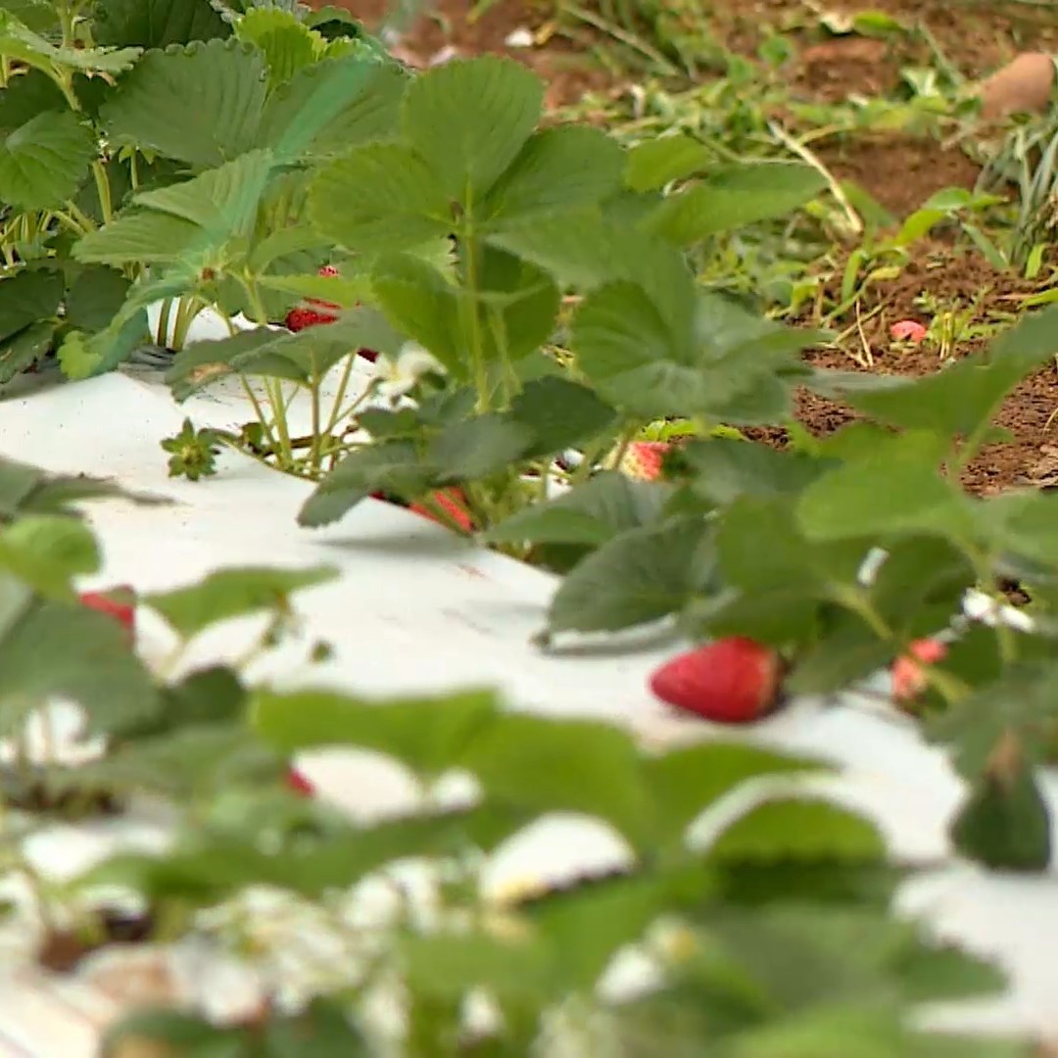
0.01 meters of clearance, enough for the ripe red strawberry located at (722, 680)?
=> no
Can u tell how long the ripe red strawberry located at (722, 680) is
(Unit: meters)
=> 0.045 meters
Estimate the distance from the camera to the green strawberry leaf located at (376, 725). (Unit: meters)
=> 0.885 meters
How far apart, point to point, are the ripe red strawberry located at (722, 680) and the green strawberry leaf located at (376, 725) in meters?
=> 0.285 meters
